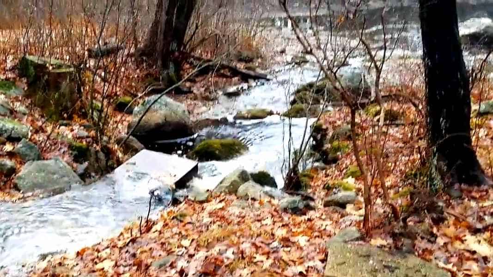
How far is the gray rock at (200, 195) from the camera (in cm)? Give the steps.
Edge pixels: (187, 194), (209, 194)
True size ≈ 31.9 cm
Size in the image = 209 − 187 = 22 px
Focal length ≈ 500 px
Depth = focal length × true size ÷ size in the image = 500 × 31.9 ÷ 22 = 725.0 cm
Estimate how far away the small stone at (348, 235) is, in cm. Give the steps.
Edge pixels: (331, 239), (361, 234)
True size ≈ 30.2 cm
Size in the image = √((361 − 331)² + (239 − 234)²) = 30 px
Depth = focal length × true size ÷ size in the image = 500 × 30.2 ÷ 30 = 503.3 cm
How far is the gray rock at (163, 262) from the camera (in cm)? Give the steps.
Edge pixels: (152, 266), (175, 256)
True size ≈ 24.0 cm
Size in the image = √((175 − 152)² + (266 − 256)²) = 25 px
Depth = focal length × true size ÷ size in the image = 500 × 24.0 ÷ 25 = 480.0 cm
